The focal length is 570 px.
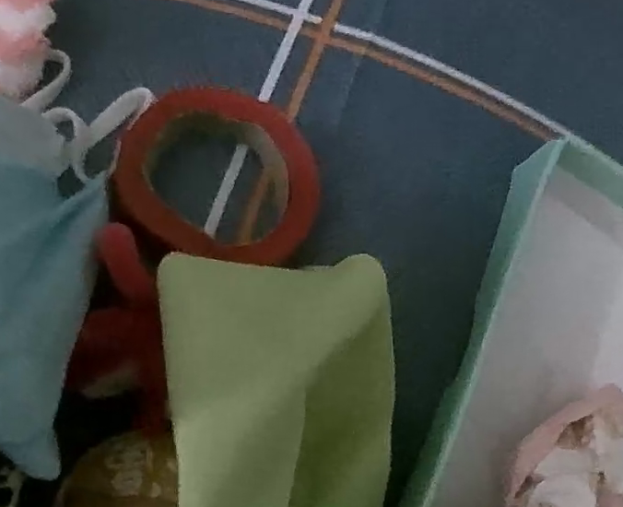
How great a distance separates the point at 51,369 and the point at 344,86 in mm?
130

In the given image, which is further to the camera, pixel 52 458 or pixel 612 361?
pixel 612 361

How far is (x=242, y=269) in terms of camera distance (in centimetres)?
12.2

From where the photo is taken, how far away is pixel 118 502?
120mm

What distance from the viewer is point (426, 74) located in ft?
0.615

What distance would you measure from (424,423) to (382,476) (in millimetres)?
33

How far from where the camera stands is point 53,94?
0.519 feet

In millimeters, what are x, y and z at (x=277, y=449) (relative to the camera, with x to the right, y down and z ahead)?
(-6, 36, 100)

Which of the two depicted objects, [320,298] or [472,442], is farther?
[472,442]

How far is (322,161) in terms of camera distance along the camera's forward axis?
170 mm

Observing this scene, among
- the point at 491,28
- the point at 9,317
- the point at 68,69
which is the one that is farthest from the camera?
the point at 491,28

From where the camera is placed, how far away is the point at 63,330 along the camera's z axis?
0.094 metres

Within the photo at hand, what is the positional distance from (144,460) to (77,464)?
0.019m

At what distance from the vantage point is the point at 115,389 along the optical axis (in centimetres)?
11.9

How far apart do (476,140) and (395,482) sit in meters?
0.113

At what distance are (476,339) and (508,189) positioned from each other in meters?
0.063

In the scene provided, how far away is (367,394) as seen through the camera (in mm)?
127

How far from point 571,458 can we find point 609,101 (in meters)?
0.147

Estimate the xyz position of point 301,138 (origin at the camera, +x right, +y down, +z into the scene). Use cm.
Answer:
(-0.2, -3.2, 15.8)

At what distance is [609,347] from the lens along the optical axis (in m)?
0.173

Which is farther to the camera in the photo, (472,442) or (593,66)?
(593,66)

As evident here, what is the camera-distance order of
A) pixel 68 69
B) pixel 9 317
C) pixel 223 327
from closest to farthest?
1. pixel 9 317
2. pixel 223 327
3. pixel 68 69

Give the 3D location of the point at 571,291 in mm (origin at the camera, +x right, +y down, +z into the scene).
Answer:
(86, 7, 174)
